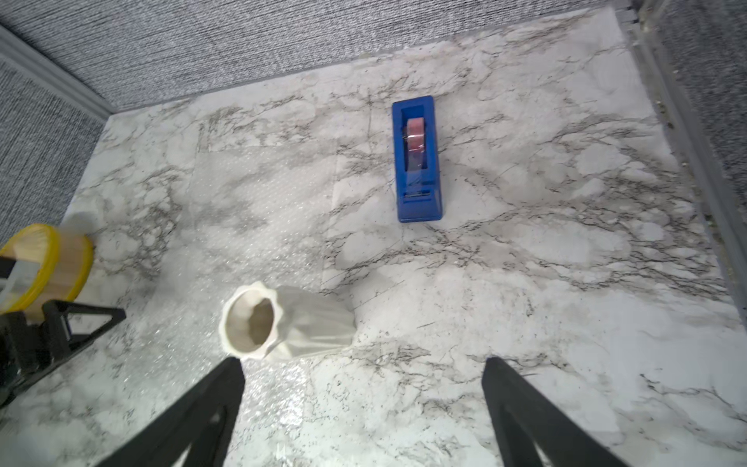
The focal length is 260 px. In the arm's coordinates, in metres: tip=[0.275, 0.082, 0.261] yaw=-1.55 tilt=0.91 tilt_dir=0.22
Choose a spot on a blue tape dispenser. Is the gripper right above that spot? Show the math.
Blue tape dispenser: pixel (413, 115)
Going straight down, the gripper lands at: (416, 360)
Gap right in the picture ≈ 0.022 m
Gap up in the picture ≈ 0.298 m
Picture right, in the arm's axes = (cos(yaw), sin(yaw)) = (cos(-1.55), sin(-1.55)) = (0.021, -1.000)
Picture up, in the arm's axes = (-sin(yaw), cos(yaw)) = (1.000, 0.021)
Move = gap right × picture right + gap up × picture up = 0.022 × (0.021, -1.000) + 0.298 × (1.000, 0.021) = (0.298, -0.016) m
New position = tip + move = (0.275, 0.082) + (0.298, -0.016) = (0.573, 0.066) m
Length of the move = √(0.298² + (-0.016)²) = 0.298 m
Lined up (within 0.02 m)? 0.298 ≥ 0.02, so no
